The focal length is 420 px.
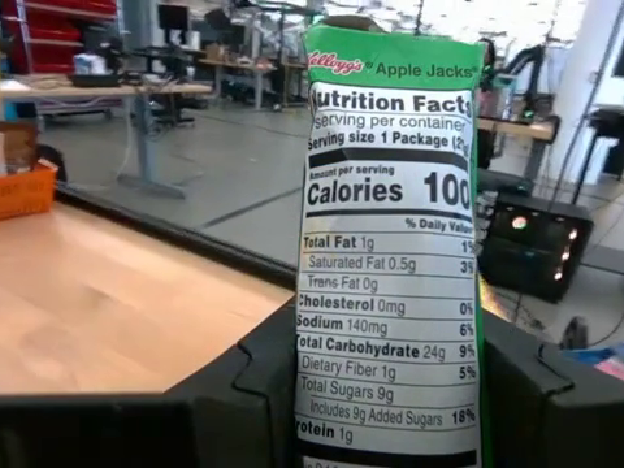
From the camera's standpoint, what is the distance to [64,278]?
417mm

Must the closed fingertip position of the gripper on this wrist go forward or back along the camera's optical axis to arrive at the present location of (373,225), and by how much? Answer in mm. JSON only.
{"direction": "back", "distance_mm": 33}

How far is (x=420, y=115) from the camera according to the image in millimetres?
79

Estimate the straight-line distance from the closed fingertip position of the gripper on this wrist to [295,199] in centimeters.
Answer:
313.4

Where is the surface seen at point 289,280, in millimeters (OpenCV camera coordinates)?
(-23, 47, 433)

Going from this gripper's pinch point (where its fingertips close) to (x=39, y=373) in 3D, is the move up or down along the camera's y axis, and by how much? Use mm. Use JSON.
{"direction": "down", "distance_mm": 80}

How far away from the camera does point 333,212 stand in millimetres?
78

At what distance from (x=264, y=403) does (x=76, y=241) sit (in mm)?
509

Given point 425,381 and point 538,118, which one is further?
point 538,118

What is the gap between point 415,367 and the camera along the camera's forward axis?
0.07m

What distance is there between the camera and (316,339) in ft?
0.24

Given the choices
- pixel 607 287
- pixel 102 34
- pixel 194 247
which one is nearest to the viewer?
pixel 194 247

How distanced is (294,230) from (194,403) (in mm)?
2650

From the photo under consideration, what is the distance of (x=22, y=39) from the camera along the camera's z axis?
3.84 meters

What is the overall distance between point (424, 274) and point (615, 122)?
2705 mm

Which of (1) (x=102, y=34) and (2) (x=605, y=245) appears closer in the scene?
(2) (x=605, y=245)

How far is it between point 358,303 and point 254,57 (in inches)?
241.51

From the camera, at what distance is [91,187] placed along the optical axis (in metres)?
3.08

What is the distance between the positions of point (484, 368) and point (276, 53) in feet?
20.18

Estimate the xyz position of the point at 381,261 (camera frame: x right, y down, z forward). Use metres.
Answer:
(0.012, 0.005, 0.074)

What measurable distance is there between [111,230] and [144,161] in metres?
2.81

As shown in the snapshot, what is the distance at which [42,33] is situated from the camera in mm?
4036

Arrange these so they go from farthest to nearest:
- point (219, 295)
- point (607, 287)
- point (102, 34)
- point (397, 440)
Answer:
point (102, 34), point (607, 287), point (219, 295), point (397, 440)

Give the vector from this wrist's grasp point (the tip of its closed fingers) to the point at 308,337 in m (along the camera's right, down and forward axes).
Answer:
(-0.016, -0.001, -0.034)

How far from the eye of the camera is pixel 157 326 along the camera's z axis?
36.2 cm

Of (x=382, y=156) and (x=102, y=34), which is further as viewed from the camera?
(x=102, y=34)

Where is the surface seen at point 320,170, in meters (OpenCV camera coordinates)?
(0.002, -0.012, 0.081)
